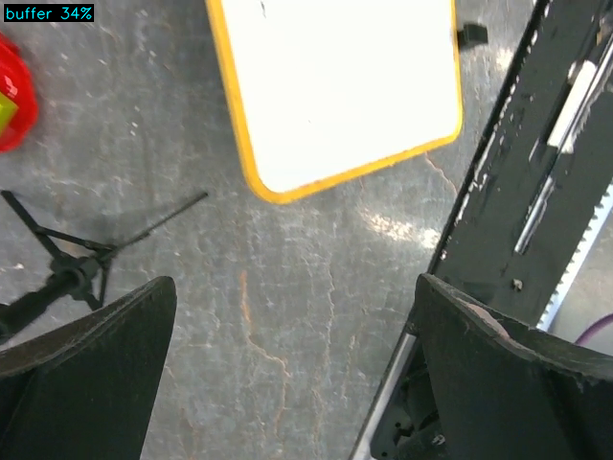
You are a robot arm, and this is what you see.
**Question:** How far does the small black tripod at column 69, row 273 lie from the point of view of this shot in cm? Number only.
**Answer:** 31.6

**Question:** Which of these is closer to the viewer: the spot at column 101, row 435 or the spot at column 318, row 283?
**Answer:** spot at column 101, row 435

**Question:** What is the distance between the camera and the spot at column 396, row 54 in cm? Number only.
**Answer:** 26.8

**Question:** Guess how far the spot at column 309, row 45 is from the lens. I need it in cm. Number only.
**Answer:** 21.9

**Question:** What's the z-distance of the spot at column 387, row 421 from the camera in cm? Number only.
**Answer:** 43.2

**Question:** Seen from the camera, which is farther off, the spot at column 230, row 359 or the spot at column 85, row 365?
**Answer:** spot at column 230, row 359

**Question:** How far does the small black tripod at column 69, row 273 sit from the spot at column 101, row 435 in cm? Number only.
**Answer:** 26.4

